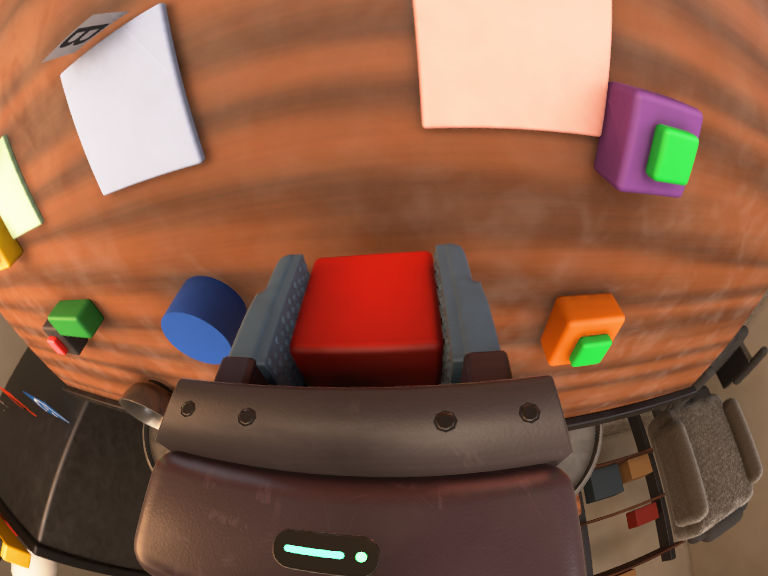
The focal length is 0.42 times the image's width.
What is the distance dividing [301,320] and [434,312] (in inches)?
1.76

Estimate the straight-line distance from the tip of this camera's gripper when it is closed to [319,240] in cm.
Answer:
6.0

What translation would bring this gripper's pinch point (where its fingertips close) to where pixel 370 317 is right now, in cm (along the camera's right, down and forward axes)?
(0.0, 1.1, -2.7)

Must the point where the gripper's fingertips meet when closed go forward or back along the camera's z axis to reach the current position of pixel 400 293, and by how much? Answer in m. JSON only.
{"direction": "back", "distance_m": 0.021}

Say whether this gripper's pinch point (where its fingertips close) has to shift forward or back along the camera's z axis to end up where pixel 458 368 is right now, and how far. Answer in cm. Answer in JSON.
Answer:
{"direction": "back", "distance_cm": 5.1}

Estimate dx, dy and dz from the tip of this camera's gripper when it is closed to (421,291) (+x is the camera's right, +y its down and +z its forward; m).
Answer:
(0.017, 0.002, -0.021)

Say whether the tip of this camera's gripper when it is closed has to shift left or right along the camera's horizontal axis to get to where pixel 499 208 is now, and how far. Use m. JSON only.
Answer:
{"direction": "right", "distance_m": 0.065}

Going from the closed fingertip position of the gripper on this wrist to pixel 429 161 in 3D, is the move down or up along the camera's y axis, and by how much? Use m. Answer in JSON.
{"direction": "up", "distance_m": 0.059}

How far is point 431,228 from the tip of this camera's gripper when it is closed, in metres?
0.056

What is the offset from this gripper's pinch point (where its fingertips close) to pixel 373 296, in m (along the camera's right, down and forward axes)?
(0.001, 0.004, -0.020)

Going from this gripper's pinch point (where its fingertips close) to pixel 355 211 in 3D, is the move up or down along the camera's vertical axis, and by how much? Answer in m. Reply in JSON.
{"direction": "up", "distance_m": 0.039}

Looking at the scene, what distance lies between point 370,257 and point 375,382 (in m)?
0.050

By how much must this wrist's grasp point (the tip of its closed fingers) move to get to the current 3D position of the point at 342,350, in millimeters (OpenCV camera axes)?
(-8, 20, -35)

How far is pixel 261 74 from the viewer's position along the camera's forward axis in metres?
0.113

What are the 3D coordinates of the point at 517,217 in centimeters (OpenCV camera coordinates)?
(7.2, -3.8, 16.0)

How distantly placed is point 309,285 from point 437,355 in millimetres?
55

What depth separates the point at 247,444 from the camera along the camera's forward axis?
58mm

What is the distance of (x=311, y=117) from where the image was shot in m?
0.128

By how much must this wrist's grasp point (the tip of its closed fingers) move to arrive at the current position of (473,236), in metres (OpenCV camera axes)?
(0.054, -0.027, 0.038)

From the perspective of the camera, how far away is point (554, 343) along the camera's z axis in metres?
0.198
